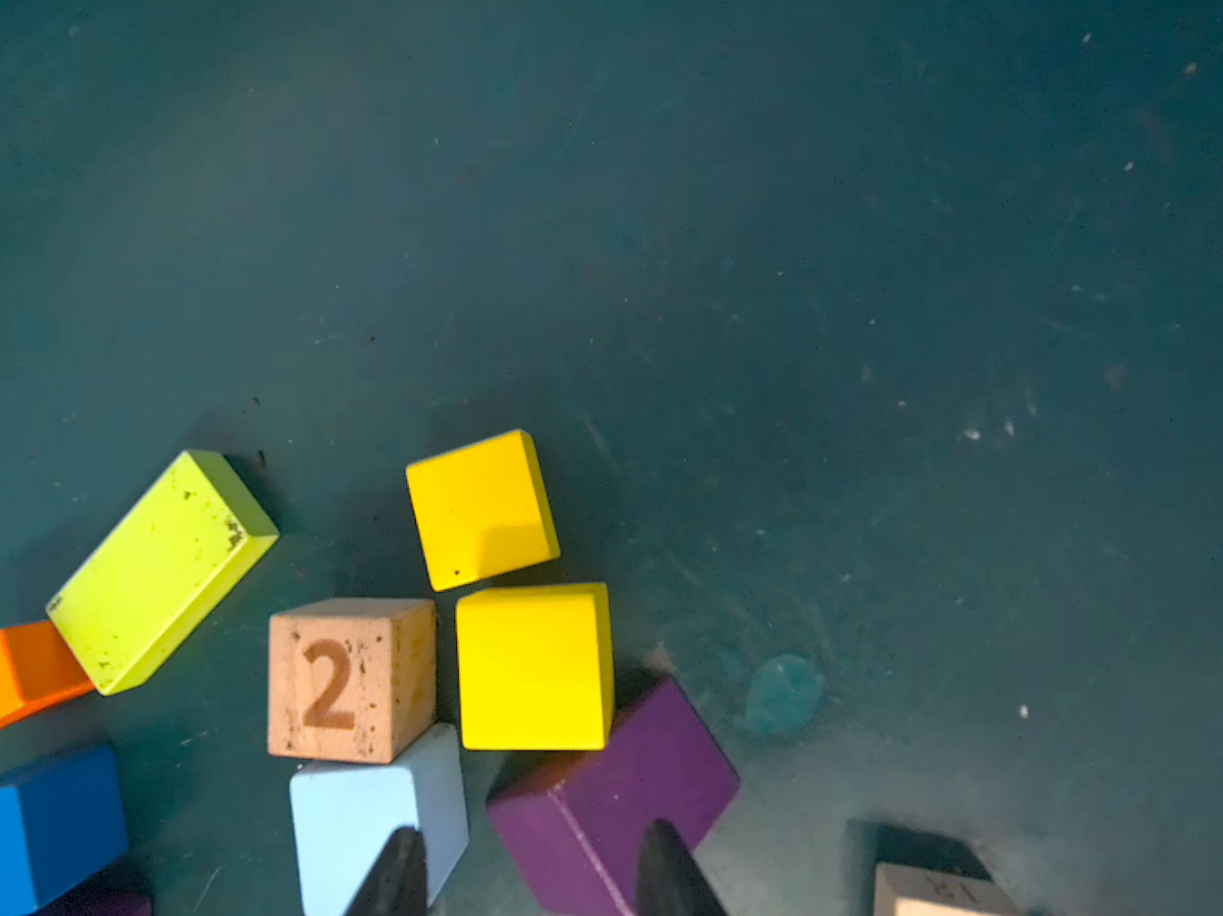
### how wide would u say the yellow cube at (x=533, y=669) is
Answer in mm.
32 mm

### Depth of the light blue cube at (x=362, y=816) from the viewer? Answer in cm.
14.1 cm

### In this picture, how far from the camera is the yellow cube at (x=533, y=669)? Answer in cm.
13.6 cm

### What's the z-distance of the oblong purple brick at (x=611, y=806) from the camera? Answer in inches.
5.4 in

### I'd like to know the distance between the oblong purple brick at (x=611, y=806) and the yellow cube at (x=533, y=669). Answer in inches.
1.2 in

